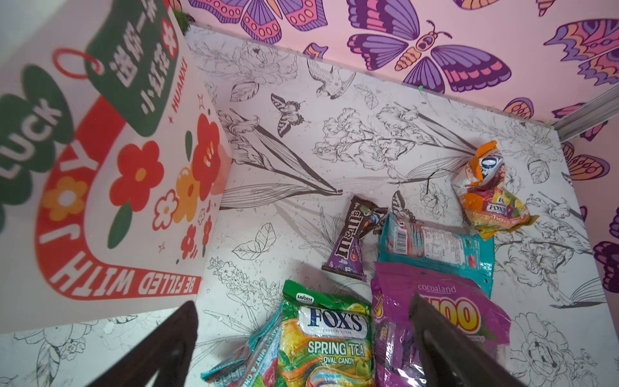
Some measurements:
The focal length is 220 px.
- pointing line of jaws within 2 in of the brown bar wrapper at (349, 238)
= no
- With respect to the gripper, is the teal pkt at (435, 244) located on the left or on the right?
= right
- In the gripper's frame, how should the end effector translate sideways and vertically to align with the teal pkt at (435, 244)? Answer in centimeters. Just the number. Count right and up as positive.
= (+19.2, -12.3)
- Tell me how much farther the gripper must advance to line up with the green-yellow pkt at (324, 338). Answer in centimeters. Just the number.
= 9.6
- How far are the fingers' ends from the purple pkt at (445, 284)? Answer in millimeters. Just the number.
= 238
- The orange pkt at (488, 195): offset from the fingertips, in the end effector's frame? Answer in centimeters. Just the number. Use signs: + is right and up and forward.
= (+28.8, -7.2, +24.3)
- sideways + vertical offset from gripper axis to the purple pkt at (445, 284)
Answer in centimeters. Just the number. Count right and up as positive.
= (+16.5, -12.0)
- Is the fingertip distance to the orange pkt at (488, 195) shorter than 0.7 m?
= yes
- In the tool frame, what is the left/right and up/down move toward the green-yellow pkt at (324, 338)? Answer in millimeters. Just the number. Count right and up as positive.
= (+23, -176)
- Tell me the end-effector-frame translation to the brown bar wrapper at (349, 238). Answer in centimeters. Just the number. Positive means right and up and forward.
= (+6.2, -10.9, +18.7)
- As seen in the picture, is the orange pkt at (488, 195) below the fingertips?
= no
